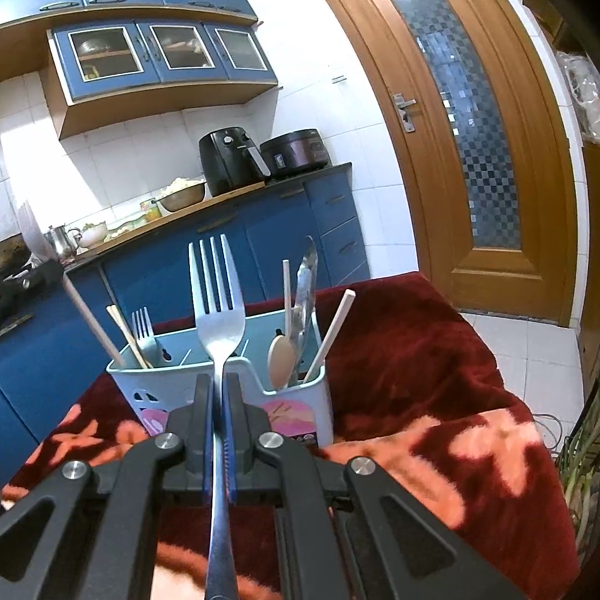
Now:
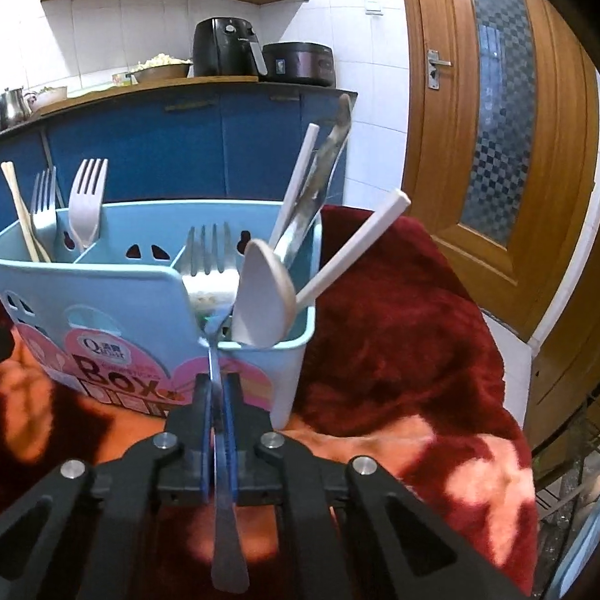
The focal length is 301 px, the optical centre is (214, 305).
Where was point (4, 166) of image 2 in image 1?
[110, 308]
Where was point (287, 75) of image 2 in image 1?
[288, 168]
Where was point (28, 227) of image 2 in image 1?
[136, 348]
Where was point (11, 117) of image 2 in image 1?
[60, 252]
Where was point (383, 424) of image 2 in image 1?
[402, 427]
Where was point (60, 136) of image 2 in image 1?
[116, 270]
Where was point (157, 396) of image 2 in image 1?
hidden
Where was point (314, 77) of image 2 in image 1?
[311, 162]
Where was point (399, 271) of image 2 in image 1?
[401, 320]
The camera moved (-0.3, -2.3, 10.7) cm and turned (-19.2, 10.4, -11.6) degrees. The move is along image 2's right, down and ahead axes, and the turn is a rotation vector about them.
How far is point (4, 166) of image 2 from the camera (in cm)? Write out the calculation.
Same point in image 1: (110, 308)
Lens distortion: too large to triangulate
Estimated depth ≈ 15.8 cm
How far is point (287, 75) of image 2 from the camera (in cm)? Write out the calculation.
Same point in image 1: (288, 168)
Lens distortion: too large to triangulate
Estimated depth ≈ 93.5 cm
